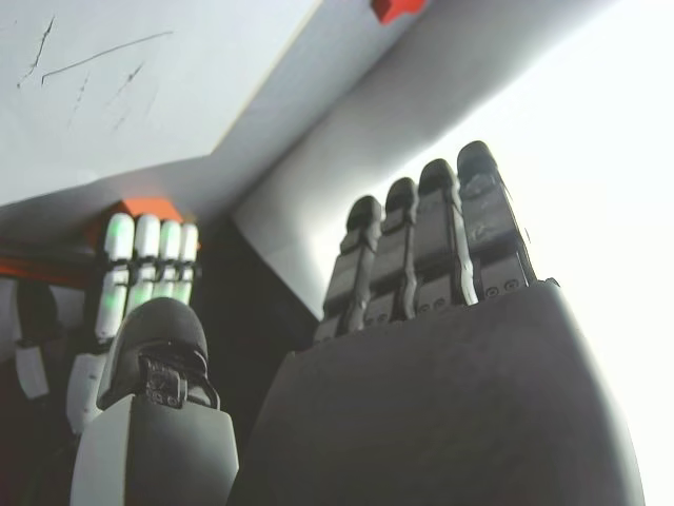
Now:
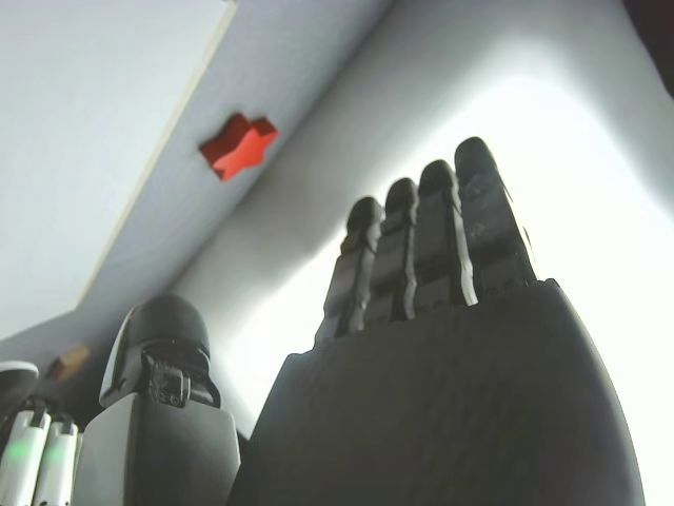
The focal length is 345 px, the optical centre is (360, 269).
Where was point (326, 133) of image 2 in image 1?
out of view
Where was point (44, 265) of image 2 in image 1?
[216, 77]
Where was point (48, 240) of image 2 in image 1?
[233, 42]
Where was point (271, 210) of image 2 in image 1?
[397, 85]
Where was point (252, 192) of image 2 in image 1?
[380, 62]
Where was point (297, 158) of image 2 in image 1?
[444, 20]
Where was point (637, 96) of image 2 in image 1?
out of view
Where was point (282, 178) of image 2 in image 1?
[420, 46]
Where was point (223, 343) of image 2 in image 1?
[318, 231]
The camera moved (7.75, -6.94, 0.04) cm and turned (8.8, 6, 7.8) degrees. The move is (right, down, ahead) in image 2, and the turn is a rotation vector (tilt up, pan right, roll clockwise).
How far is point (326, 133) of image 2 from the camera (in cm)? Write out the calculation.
In image 1: out of view, so can't triangulate
Depth ≈ 32.7 cm
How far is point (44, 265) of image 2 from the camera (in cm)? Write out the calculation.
In image 1: (216, 77)
Lens distortion: small
Without the rotation = (216, 77) rotated by (-8.8, -6, -7.8) degrees = (162, 156)
Disparity in x = 162 - 44 = 118 px
Pixels from centre = 162 - 360 = -198 px
Depth = (focal length * move right - pixels from centre * move ahead) / disparity = (345 * 7.75 - (-198) * 0.04) / 118 = (2673.75 - (-7.92)) / 118 = 2681.67 / 118 = 22.7 cm
